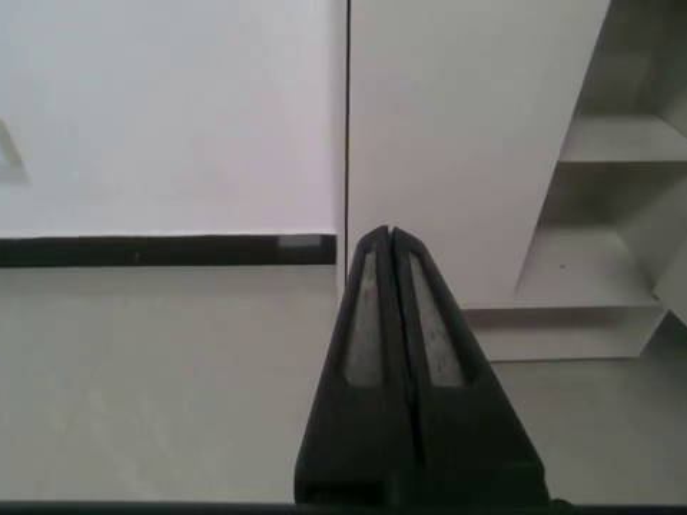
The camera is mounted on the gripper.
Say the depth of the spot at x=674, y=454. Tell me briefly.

Looks like 602 mm.

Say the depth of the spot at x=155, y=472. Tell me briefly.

Looks like 564 mm.

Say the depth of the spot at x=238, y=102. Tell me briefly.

Looks like 659 mm.

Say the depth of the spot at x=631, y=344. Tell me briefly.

Looks like 694 mm.

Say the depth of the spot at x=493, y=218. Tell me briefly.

Looks like 522 mm.

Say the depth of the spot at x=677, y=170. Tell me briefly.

Looks like 586 mm.

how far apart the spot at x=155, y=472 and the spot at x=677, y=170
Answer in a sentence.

I get 762 mm.

